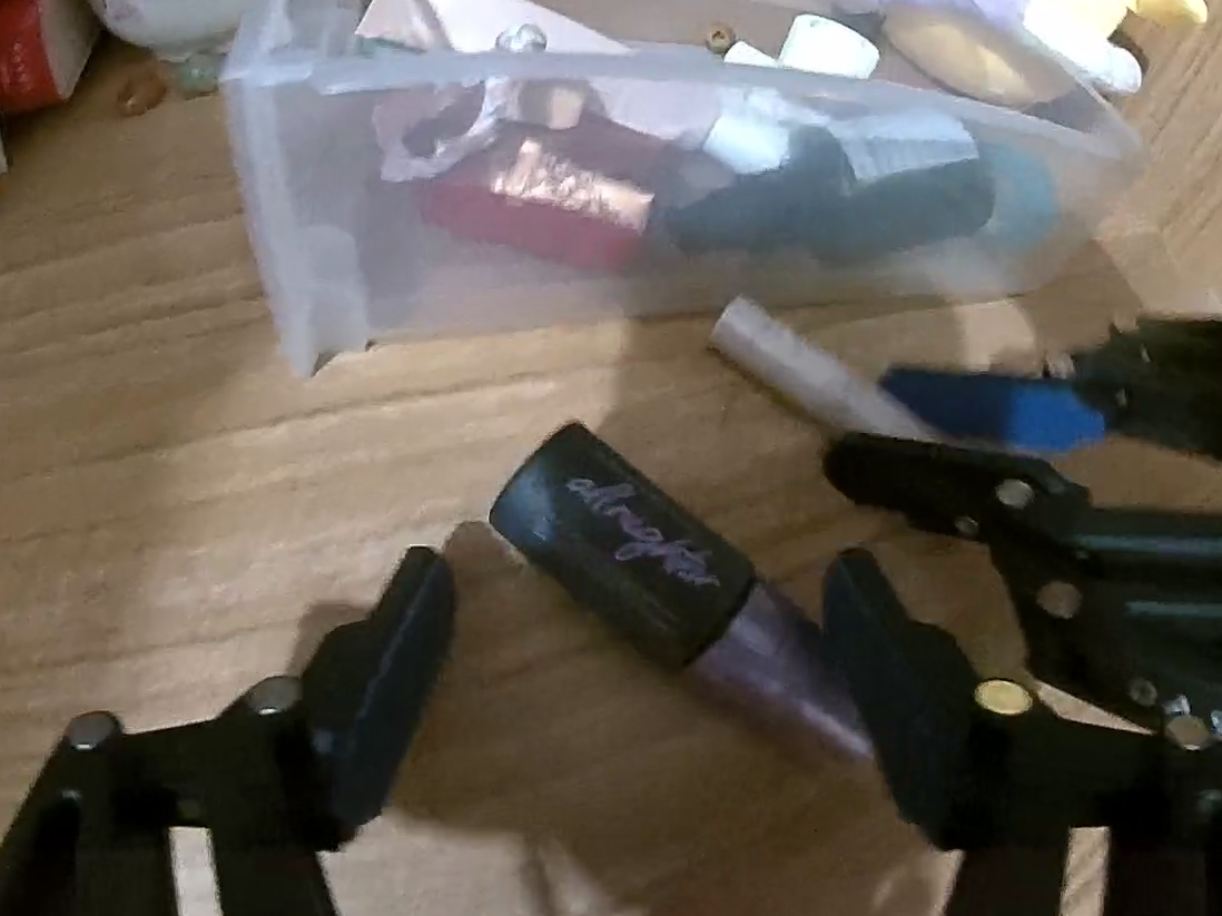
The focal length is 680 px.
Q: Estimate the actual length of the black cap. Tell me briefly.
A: Roughly 44 mm.
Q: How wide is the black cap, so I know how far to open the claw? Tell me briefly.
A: Maybe 24 mm.
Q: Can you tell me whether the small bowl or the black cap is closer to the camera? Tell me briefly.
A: I'd say the black cap.
